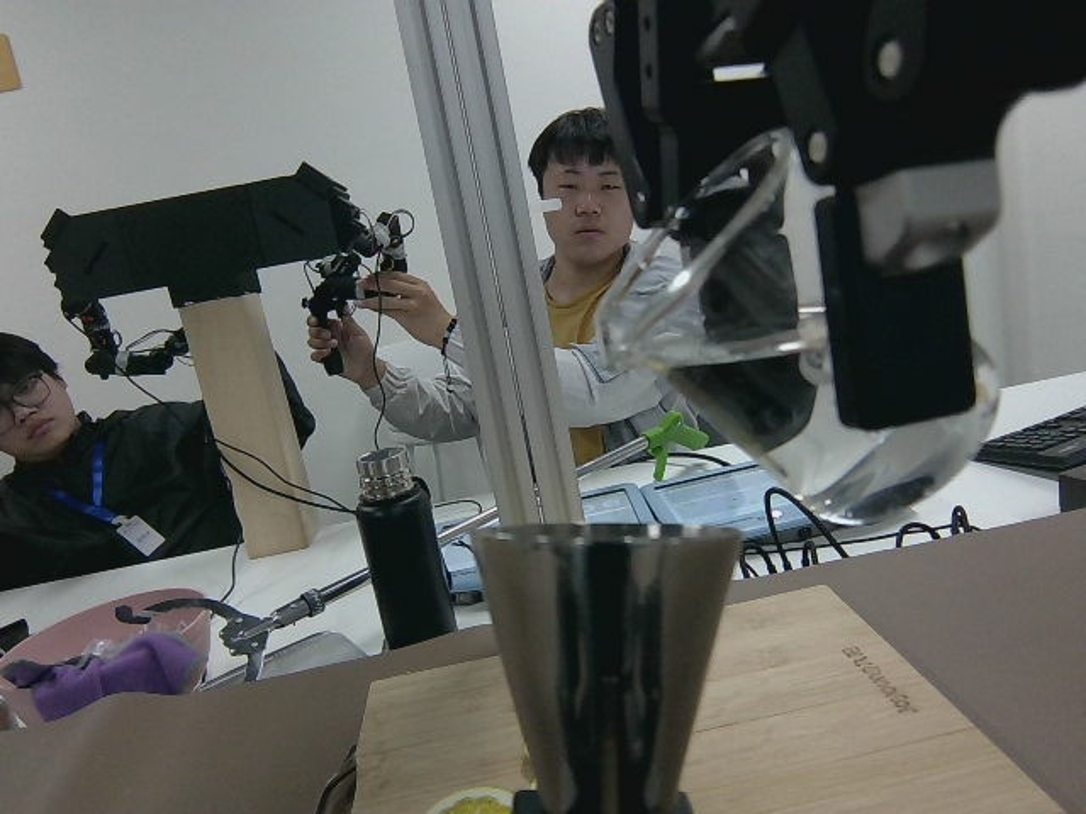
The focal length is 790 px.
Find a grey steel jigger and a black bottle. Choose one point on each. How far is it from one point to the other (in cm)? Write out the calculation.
Grey steel jigger: at (604, 611), depth ≈ 11.4 cm
Black bottle: at (401, 546), depth ≈ 73.1 cm
Difference across the image ≈ 17.1 cm
Depth difference = 73.1 − 11.4 = 61.7 cm
Straight-line distance = √(difference across the image² + depth difference²) = √(17.1² + 61.7²) = 64.0 cm
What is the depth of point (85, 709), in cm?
60.5
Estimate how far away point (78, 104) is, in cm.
223.8
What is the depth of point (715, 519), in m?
0.947
